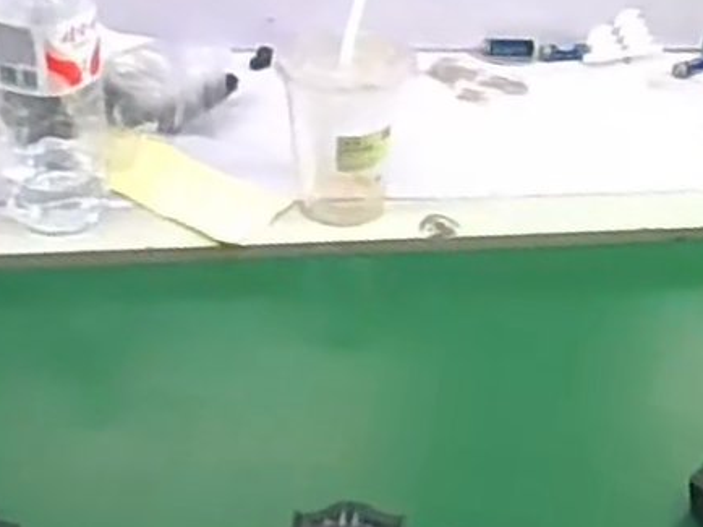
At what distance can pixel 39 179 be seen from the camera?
0.838m

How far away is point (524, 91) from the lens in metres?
1.018

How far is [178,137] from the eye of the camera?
0.927 m

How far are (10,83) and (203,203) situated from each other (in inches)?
6.14

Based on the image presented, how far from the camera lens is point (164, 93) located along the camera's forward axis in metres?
0.922

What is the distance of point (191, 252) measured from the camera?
0.820 meters

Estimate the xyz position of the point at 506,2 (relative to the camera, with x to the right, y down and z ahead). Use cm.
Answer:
(14.1, -23.9, 104.4)

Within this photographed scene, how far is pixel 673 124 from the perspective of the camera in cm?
98.7

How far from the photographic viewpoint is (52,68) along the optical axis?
756mm

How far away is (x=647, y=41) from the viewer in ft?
3.484

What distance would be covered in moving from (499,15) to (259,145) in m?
0.281

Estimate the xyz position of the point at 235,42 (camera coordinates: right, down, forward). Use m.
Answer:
(-0.099, -0.193, 1.024)

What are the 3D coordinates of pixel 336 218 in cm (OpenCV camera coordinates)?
(-1.0, -3.4, 85.9)

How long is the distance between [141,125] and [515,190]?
0.293 meters

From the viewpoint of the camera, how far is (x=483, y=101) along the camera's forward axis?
0.996 meters
